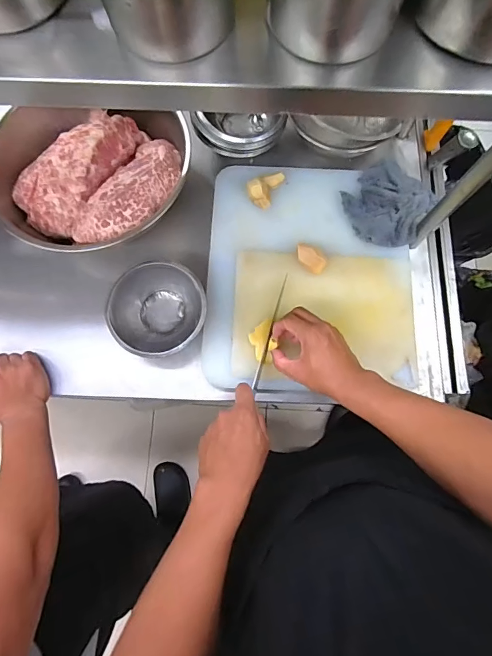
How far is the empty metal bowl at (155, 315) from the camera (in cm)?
65.4
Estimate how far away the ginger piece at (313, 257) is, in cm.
66.0
